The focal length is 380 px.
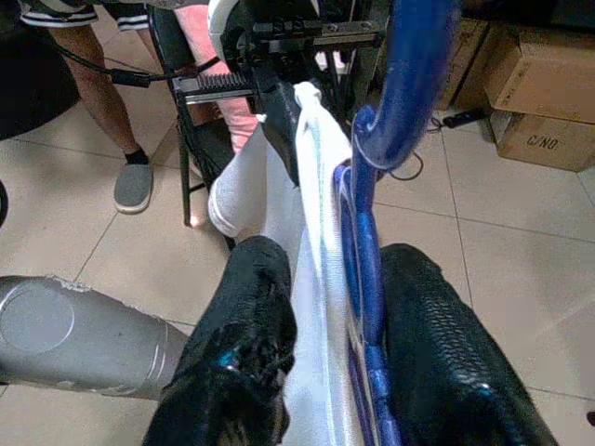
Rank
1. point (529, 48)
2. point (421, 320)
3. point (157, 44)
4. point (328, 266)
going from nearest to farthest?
point (421, 320)
point (328, 266)
point (157, 44)
point (529, 48)

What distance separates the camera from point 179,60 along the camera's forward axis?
0.763 m

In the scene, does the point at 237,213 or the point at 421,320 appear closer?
the point at 421,320

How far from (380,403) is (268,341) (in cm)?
2.6

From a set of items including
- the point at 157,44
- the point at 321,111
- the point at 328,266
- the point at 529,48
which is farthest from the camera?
the point at 529,48

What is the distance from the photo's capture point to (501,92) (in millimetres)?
1278

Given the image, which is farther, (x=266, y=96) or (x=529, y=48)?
(x=529, y=48)

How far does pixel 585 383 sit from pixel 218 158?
1.057 m

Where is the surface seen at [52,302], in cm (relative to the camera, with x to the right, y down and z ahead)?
(-20.6, 7.1, 31.8)

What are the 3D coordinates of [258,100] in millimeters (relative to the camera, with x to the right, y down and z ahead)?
(-18, -62, 195)

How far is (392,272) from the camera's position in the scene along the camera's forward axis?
0.253 ft

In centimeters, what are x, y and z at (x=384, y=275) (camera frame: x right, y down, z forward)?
(1.9, 1.2, 7.8)

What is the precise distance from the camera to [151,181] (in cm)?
121.2

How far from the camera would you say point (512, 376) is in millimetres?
58

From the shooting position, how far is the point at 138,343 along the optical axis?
1.269 feet

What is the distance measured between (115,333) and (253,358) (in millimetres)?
355

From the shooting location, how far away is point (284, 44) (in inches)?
7.78

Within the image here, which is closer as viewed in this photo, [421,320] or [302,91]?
[421,320]

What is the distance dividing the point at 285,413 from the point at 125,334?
1.163 feet

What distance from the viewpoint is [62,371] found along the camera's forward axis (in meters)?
0.322

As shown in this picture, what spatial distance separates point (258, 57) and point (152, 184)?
3.726 feet

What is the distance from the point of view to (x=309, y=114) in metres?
0.153
